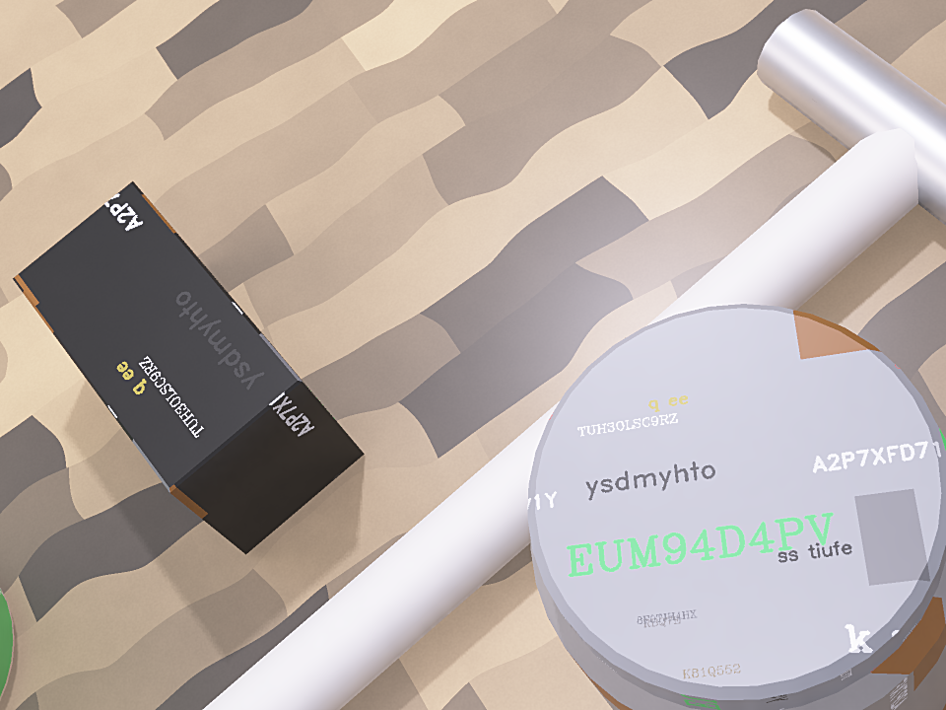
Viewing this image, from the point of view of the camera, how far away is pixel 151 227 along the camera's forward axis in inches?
17.73

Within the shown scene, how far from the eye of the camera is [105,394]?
1.404ft

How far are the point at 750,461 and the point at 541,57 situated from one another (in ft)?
0.833

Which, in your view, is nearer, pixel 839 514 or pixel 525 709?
pixel 839 514

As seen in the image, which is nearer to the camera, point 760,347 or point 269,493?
point 760,347

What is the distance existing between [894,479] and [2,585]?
303 millimetres

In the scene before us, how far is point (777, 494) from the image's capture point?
0.284 meters

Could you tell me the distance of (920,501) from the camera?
276 mm

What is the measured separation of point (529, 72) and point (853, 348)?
24.1 centimetres

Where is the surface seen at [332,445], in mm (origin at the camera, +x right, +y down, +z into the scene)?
(-42, 27, 445)

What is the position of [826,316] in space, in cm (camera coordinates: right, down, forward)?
(10.4, -1.1, 44.1)

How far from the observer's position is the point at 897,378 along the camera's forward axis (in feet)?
0.945

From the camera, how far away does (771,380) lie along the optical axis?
0.295m

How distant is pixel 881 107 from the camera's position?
1.432 feet

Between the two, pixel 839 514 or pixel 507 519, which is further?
pixel 507 519

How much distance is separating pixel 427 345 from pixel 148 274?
8.9 cm

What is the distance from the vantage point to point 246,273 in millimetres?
502
